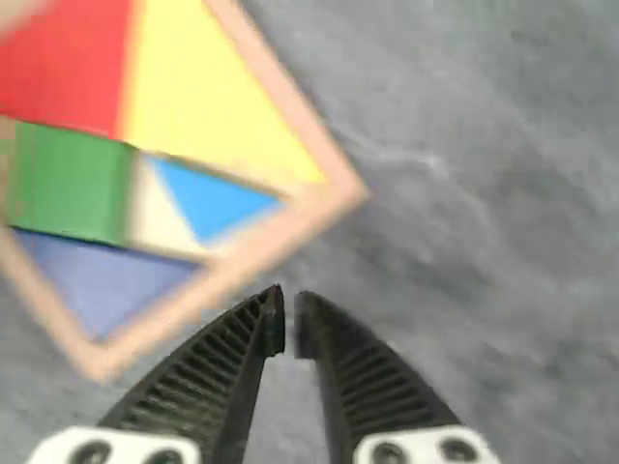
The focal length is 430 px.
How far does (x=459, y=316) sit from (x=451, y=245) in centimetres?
2.8

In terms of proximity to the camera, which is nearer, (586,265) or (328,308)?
(328,308)

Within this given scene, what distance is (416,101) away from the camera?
16.4cm

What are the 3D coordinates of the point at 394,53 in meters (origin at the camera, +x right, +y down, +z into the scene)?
(0.028, -0.067, 0.163)

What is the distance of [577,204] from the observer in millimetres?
166

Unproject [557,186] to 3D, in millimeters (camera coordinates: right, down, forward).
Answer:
(90, -17, 166)

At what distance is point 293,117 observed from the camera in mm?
160

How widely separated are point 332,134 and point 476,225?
0.212ft

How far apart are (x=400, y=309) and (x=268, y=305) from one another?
6.6 centimetres

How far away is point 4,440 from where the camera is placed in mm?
171

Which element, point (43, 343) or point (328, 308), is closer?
point (328, 308)

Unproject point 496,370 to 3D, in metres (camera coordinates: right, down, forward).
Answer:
(0.069, 0.053, 0.169)

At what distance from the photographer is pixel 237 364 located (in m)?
0.101

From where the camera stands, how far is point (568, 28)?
0.163 metres

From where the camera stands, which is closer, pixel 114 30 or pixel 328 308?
pixel 328 308

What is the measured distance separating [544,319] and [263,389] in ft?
0.365

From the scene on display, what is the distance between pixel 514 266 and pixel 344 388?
104 mm

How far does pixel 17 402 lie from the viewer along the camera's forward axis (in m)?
0.170

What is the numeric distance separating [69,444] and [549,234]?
16.4cm

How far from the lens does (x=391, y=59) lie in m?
0.163

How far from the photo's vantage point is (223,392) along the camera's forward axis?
0.295 ft
